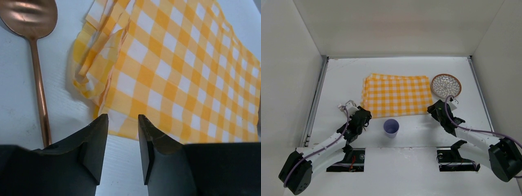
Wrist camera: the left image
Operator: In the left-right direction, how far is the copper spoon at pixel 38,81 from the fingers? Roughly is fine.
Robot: 8 centimetres left
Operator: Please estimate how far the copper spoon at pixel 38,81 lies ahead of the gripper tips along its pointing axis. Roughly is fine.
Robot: Approx. 3 centimetres
